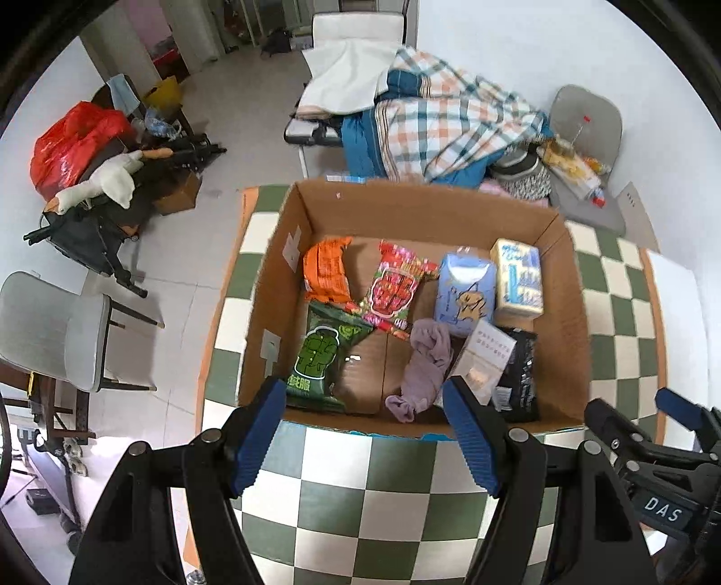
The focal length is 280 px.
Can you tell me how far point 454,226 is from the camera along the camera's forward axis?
0.341m

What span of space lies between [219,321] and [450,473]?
38.4 cm

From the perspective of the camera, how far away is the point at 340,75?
2.760 feet

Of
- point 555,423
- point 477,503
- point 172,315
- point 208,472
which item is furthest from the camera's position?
point 172,315

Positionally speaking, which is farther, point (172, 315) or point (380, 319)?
point (172, 315)

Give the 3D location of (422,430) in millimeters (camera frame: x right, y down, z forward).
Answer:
(51, 106, 216)

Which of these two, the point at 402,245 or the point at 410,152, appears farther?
the point at 410,152

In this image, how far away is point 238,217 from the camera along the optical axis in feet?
4.396

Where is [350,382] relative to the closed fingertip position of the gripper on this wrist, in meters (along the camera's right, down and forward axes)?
(-0.015, 0.057, 0.195)

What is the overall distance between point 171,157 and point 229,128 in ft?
2.287

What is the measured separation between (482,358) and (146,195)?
1894mm

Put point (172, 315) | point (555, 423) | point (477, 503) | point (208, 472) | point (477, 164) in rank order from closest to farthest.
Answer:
1. point (208, 472)
2. point (555, 423)
3. point (477, 503)
4. point (477, 164)
5. point (172, 315)

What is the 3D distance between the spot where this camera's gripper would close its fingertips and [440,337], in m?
0.182

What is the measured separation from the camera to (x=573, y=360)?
9.36 inches

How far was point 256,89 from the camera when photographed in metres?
1.864

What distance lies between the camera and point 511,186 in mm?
861

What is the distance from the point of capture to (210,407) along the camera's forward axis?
1.081 ft

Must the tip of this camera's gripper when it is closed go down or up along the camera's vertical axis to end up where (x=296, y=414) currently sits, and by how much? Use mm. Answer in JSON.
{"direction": "down", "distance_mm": 72}

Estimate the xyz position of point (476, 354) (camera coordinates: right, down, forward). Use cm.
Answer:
(12.4, 5.2, 28.1)

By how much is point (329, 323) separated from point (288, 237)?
11.3cm

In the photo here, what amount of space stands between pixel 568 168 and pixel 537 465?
115.3 cm

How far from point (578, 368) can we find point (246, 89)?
306.8 cm

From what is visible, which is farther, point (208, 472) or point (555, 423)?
point (555, 423)

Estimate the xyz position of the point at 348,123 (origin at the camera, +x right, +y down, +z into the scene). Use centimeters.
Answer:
(-5.4, -66.8, 85.2)

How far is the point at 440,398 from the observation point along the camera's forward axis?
27.5 centimetres

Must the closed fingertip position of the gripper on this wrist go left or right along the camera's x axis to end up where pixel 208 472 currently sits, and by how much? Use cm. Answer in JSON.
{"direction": "left", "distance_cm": 4.2}

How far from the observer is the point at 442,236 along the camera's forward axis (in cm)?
36.1
